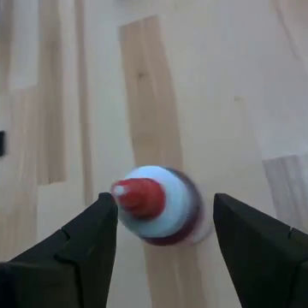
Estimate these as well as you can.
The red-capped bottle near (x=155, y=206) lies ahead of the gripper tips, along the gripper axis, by 7 mm.
